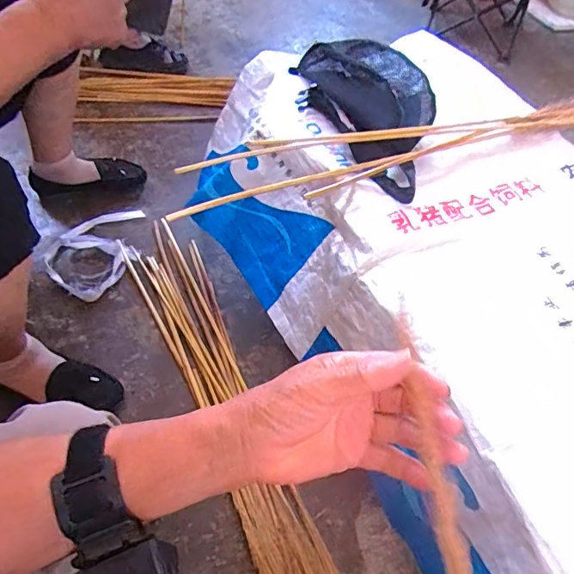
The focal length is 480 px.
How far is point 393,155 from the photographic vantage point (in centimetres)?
71.3

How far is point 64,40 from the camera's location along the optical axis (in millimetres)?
515

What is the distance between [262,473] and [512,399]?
13.43 inches

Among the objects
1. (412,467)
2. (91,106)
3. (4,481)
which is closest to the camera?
(4,481)

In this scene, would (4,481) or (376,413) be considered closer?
(4,481)

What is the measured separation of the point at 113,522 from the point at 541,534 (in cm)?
37.9

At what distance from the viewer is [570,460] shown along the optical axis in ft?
1.590

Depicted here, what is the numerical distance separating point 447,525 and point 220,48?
61.08 inches

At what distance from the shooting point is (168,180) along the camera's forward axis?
1.103 m

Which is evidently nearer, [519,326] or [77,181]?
[519,326]

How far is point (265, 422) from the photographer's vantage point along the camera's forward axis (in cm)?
28.4

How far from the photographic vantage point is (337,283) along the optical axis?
661 millimetres

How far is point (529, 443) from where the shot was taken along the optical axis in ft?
1.603

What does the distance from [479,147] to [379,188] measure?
198 mm

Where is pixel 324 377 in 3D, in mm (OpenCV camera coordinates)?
(22, 55, 290)

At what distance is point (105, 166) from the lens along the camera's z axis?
3.514 ft

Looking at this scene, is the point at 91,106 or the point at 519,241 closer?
the point at 519,241

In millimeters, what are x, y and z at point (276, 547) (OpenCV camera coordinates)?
(-15, 358, 661)

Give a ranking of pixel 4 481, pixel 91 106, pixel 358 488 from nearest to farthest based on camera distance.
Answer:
pixel 4 481, pixel 358 488, pixel 91 106

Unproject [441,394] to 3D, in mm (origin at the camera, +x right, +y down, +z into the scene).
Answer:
(95, 66, 296)

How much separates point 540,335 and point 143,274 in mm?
706

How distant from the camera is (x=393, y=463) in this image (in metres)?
0.314

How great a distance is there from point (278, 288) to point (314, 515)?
13.56 inches
